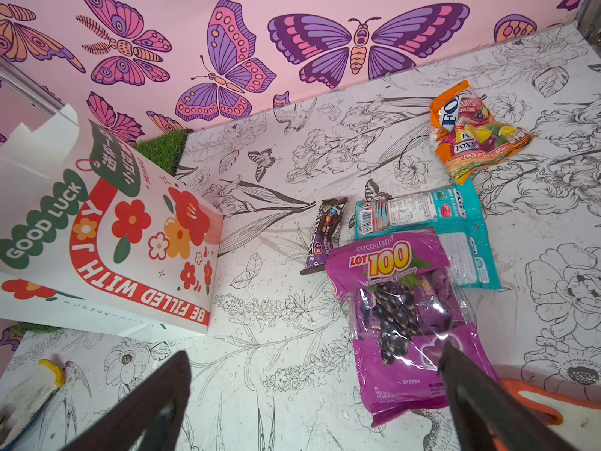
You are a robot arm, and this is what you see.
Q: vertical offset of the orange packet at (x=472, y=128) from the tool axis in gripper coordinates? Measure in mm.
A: Move the gripper 38 mm up.
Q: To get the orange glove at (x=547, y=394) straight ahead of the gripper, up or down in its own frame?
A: For pointing at the orange glove at (x=547, y=394), the required vertical shift in the end effector's frame is down.
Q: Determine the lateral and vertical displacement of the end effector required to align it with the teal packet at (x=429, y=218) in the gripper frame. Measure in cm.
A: The sideways and vertical offset from the gripper's axis to the teal packet at (x=429, y=218) is 14.6 cm to the right and 5.7 cm down.
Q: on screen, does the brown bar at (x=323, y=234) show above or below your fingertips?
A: The brown bar at (x=323, y=234) appears above the fingertips in the camera image.
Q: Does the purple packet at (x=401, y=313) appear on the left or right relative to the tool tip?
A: Right.
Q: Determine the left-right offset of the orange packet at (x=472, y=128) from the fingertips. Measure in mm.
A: It comes to 214 mm to the right.
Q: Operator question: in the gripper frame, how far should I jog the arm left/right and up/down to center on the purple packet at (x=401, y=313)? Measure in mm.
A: It's 82 mm to the right and 97 mm down in the gripper's frame.
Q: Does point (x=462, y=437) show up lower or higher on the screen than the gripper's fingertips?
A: Point (x=462, y=437) is lower in the photo.
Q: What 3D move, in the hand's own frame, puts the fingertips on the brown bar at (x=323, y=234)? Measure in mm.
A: Using the gripper's own axes, the move from the fingertips to the brown bar at (x=323, y=234) is 10 mm to the right, 100 mm down and 271 mm forward.
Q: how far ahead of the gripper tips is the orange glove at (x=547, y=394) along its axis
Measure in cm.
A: Roughly 7.9 cm.
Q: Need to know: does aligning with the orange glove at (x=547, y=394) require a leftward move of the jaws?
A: nope
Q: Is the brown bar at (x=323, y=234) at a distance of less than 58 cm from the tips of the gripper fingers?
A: yep
